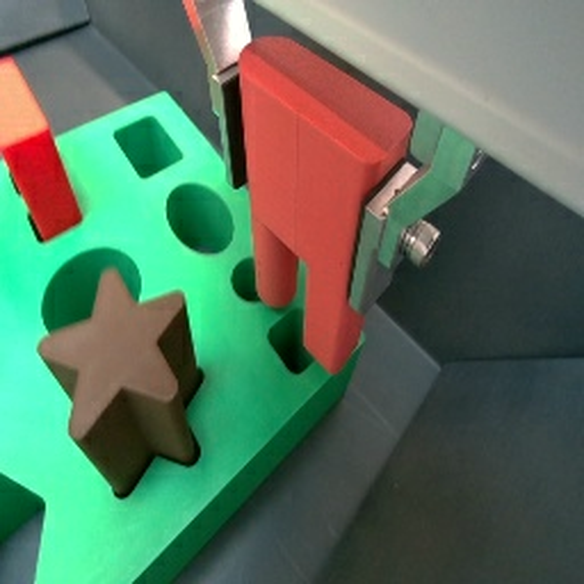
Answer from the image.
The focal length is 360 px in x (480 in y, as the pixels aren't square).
Which one is more distant from the lens: the brown star at (126, 400) or the board at (217, 434)? Answer: board
What is the distance between the camera and point (441, 439), in cm? Just the number. Answer: 20.2
In this photo, does point (226, 83) lie less than 20 centimetres from the point the shot was taken from? Answer: yep
Find the depth of point (245, 67). Report lengths in cm. Just the number. Answer: 12.2
Say which is more distant from the camera: point (226, 242) or point (149, 544). Answer: point (226, 242)
